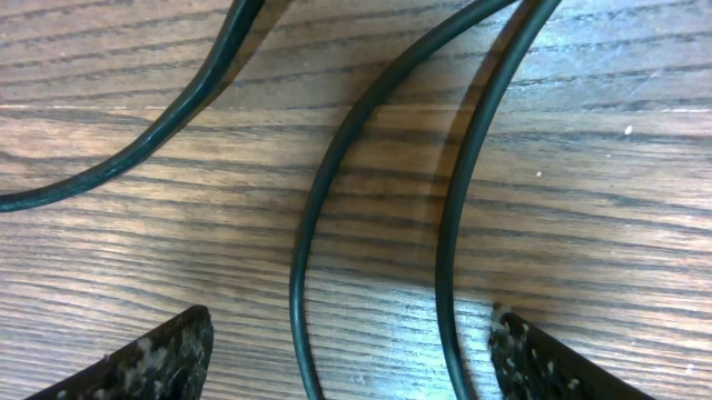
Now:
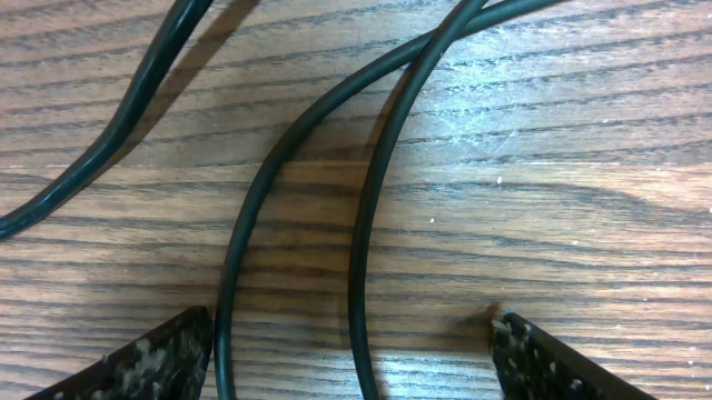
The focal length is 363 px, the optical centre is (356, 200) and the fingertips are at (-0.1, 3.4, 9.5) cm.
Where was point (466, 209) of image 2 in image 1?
[582, 162]
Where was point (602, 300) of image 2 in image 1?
out of view
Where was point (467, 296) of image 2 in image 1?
[569, 257]
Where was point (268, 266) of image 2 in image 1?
[356, 214]
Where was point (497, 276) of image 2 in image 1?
[609, 239]
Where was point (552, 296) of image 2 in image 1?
[673, 265]
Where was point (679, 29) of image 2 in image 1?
out of view
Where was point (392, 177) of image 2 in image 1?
[497, 124]
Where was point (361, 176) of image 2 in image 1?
[462, 122]
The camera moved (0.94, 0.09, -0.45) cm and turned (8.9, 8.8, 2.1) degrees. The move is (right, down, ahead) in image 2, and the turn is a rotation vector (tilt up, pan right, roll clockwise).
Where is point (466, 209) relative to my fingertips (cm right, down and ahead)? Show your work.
Match in image 1: (582, 162)
Lens distortion: small
Without the rotation = (582, 162) rotated by (-8.9, -8.8, -2.1) degrees = (509, 213)
Parallax in x = 509 − 466 = 43 px
Pixels from centre = 509 − 356 = 153 px
Depth = (focal length × move right − pixels from centre × move ahead) ÷ parallax = (363 × 0.94 − 153 × (-0.45)) ÷ 43 = (341.22 − (-68.85)) ÷ 43 = 410.07 ÷ 43 = 9.5 cm
Right of the camera = (x − centre x) × depth ÷ focal length = (466 − 356) × 9.5 ÷ 363 = 2.9 cm
Down from the camera = (y − centre y) × depth ÷ focal length = (209 − 200) × 9.5 ÷ 363 = 0.2 cm
Offset = (right, down, depth) − fingertips = (2.9, 0.2, 9.5) − (-0.1, 3.4, 9.5) = (3.0, -3.2, 0.0) cm
Is that point where the fingertips would close? no
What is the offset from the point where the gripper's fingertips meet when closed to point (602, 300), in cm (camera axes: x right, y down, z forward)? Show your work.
Match in image 1: out of view, so can't triangulate
Depth ≈ 9.5 cm
Right of the camera = (x − centre x) × depth ÷ focal length = (602 − 356) × 9.5 ÷ 363 = 6.4 cm
Down from the camera = (y − centre y) × depth ÷ focal length = (300 − 200) × 9.5 ÷ 363 = 2.6 cm
Offset = (right, down, depth) − fingertips = (6.4, 2.6, 9.5) − (-0.1, 3.4, 9.5) = (6.5, -0.8, 0.0) cm
Is that point where the fingertips would close? no
